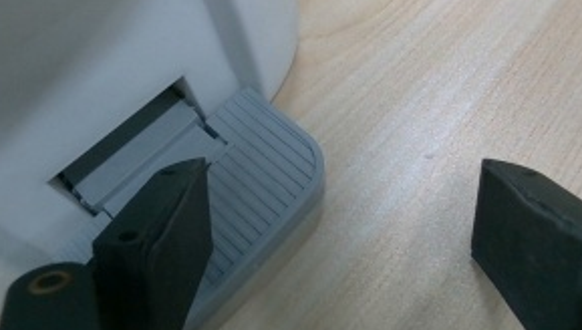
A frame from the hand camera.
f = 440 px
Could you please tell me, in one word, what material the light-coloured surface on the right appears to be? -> Wood
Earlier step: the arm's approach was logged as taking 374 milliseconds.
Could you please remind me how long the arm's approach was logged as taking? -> The arm's approach was logged as taking 374 milliseconds.
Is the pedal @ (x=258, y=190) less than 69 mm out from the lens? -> No
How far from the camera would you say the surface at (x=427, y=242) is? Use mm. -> 115 mm
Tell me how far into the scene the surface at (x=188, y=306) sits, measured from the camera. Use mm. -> 82 mm
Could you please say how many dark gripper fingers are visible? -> Two dark gripper fingers are visible.
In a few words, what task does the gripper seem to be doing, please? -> Reaching towards a grey pedal
